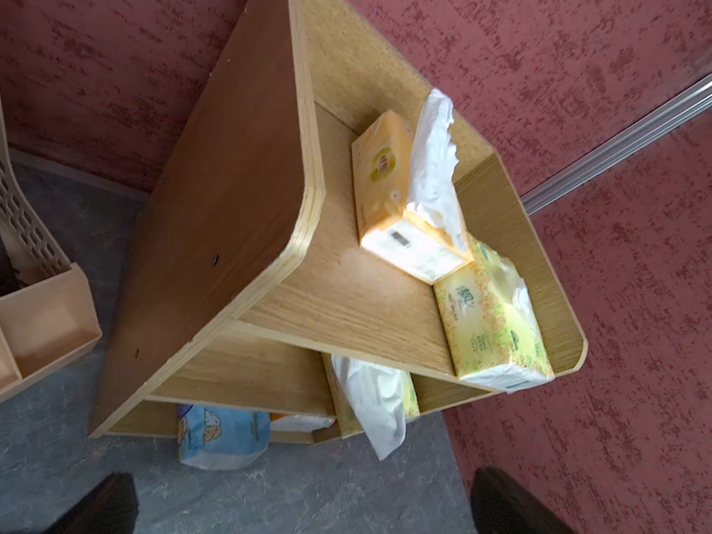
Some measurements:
In the left-right direction, the blue pack near (221, 436) is displaced from the claw by 10.1 centimeters to the left.
Measured along the approach axis, the fingertips are short of the blue pack near (221, 436) by 24.2 centimeters.
